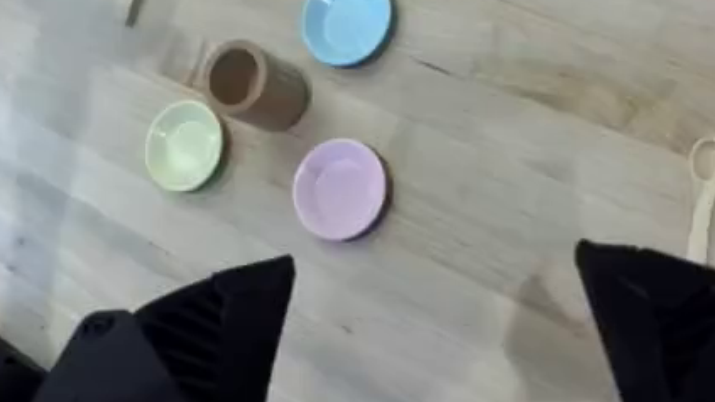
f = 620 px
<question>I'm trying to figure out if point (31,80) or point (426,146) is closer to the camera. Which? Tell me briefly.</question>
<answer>Looks like point (426,146).</answer>
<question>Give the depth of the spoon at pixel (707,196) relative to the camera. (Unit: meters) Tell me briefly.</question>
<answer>Somewhere near 0.373 meters.</answer>
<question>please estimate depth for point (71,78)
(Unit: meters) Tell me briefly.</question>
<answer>The depth is 0.630 meters.</answer>
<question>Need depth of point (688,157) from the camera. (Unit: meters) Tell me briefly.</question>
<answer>0.384 meters, roughly.</answer>
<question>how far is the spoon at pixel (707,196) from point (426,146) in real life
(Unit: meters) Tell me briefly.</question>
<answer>roughly 0.198 meters</answer>
